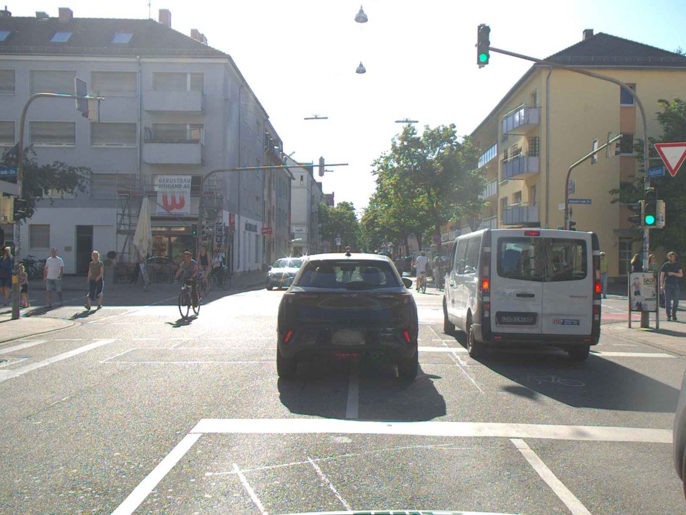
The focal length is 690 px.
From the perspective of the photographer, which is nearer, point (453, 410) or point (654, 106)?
point (453, 410)

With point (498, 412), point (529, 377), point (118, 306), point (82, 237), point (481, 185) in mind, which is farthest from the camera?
point (481, 185)

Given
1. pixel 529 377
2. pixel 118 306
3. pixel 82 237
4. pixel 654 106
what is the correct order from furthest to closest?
pixel 82 237 → pixel 654 106 → pixel 118 306 → pixel 529 377

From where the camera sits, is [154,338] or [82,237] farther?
[82,237]

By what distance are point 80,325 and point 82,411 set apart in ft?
32.6

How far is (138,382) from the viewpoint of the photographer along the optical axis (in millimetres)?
8578

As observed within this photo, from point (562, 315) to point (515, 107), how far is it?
130 ft

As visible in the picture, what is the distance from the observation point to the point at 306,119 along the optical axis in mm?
40180

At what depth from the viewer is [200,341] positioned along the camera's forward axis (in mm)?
12624

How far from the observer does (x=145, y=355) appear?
10.9 meters

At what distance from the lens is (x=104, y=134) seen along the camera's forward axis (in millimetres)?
40712

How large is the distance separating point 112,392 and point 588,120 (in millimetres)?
37293

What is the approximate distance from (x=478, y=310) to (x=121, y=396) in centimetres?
528

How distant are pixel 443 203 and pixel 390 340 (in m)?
43.4

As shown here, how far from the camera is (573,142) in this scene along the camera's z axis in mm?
39997

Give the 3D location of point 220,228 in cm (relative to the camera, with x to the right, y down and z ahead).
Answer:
(-704, -157, 4027)

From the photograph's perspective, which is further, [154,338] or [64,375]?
[154,338]

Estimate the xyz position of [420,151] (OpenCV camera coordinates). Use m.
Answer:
(5.92, -7.68, 52.22)

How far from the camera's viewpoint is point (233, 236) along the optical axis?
147 ft

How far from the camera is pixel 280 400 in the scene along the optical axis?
751 cm

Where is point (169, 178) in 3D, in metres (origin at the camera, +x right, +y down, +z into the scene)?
(-9.41, -4.11, 38.01)

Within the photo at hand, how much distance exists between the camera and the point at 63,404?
24.1ft

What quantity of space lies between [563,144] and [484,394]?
3499 centimetres
